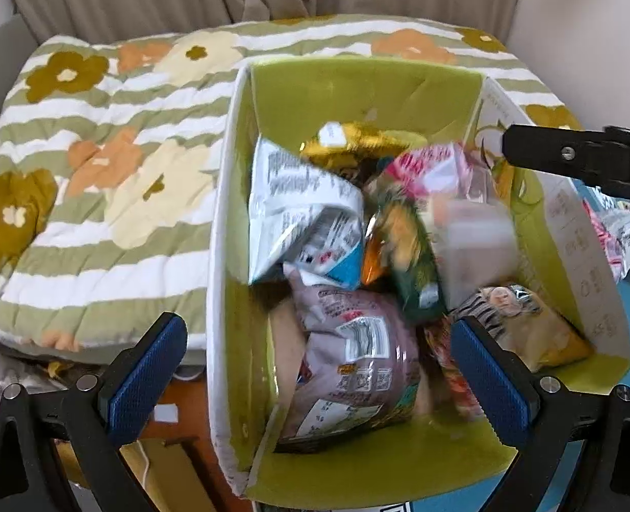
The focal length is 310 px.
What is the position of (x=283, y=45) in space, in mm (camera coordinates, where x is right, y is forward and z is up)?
(-100, 820, 653)

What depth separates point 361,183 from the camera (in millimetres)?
265

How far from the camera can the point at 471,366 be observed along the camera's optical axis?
0.10 metres

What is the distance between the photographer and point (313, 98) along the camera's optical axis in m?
0.27

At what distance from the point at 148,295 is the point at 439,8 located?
152.4 cm

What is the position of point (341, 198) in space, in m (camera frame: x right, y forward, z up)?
(0.018, 0.218, 0.040)

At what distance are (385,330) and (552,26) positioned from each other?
1.47m

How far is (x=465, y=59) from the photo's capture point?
0.82 m

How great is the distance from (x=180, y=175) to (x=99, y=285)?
0.28m

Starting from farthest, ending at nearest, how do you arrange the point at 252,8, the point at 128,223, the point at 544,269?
the point at 252,8 → the point at 128,223 → the point at 544,269

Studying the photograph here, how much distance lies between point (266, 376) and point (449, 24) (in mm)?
1476

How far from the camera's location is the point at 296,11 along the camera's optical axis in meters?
0.94

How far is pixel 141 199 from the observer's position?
1.844ft

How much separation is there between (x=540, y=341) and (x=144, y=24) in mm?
1505

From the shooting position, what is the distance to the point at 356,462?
149 mm

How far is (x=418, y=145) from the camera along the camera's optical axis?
0.34 meters

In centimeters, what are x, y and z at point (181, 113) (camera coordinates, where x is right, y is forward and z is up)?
(-33.1, 66.6, 34.3)

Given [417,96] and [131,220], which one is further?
[131,220]

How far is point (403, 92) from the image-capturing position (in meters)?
0.28

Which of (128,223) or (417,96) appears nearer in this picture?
(417,96)

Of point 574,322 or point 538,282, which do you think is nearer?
point 574,322

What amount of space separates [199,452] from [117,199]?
783 mm

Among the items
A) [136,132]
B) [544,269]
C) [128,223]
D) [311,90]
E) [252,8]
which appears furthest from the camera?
[252,8]
